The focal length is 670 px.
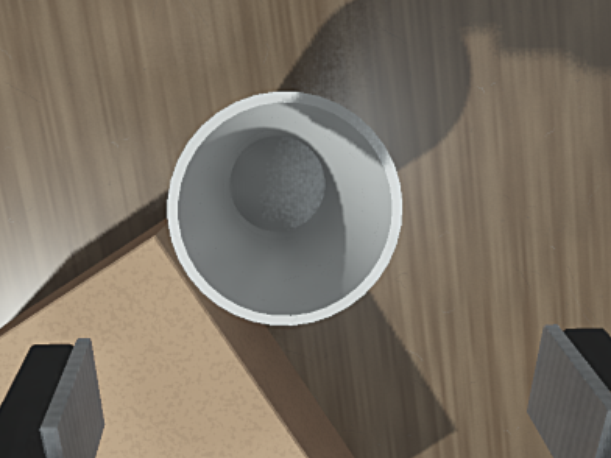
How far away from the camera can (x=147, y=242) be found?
22.1 cm

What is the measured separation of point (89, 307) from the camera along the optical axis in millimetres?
222

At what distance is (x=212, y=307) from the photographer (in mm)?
236

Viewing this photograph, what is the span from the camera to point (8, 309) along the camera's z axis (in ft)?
1.016

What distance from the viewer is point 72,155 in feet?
0.989

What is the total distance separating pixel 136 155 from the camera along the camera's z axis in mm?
303

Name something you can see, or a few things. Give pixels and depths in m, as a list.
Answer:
- cup (284,207): 0.307 m

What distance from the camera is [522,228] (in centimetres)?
32.0

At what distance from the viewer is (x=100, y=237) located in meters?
0.308

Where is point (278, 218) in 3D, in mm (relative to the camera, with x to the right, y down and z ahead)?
(-13, -4, 308)

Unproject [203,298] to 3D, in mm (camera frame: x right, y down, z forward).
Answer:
(-36, 24, 231)
